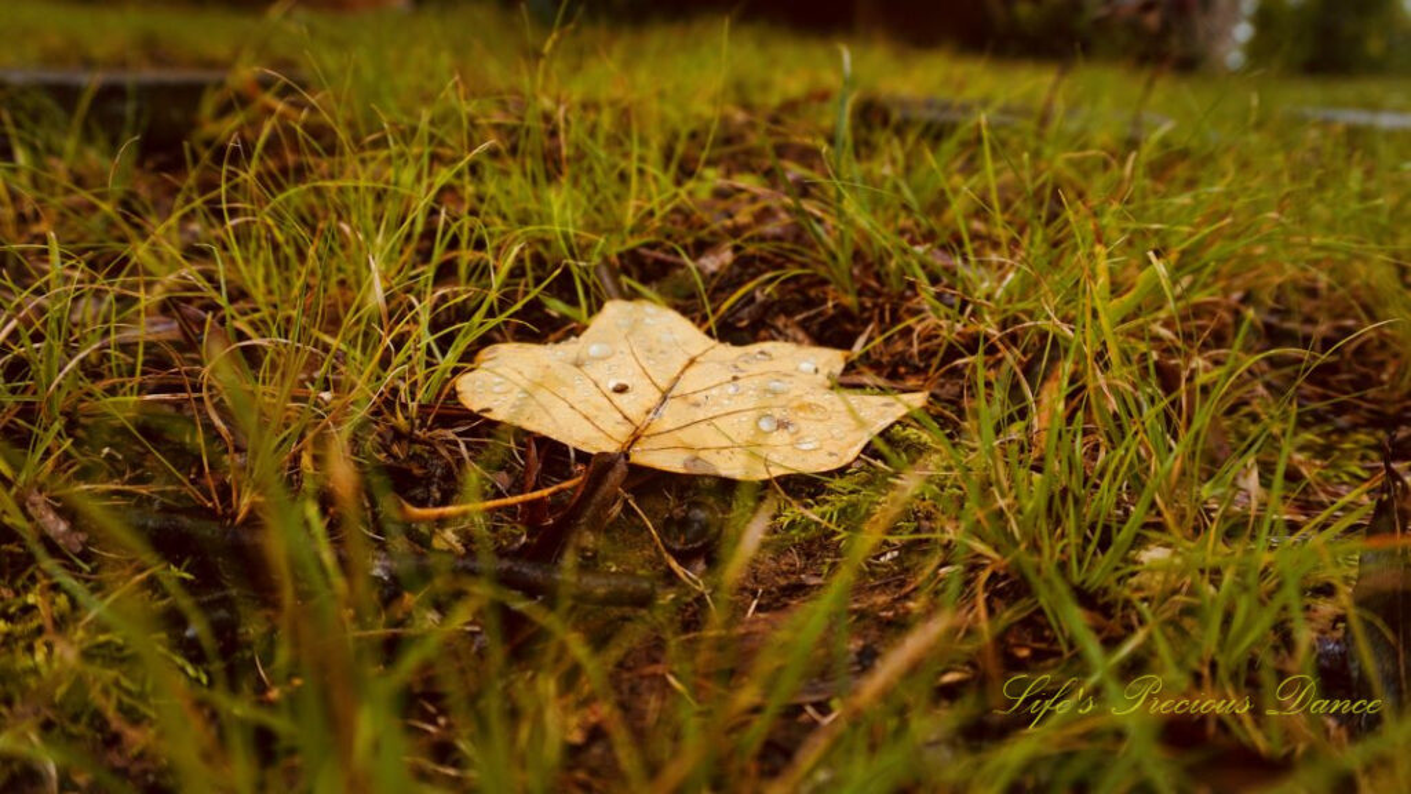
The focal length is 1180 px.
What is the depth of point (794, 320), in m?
0.360
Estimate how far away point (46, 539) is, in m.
0.254
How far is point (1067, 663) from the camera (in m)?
0.229
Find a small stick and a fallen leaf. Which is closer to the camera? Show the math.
Small stick: at (480, 505), depth ~ 25.5 cm
Fallen leaf: at (681, 399), depth ~ 28.2 cm
Comparison: 25.5 < 28.2
Closer to the camera: small stick
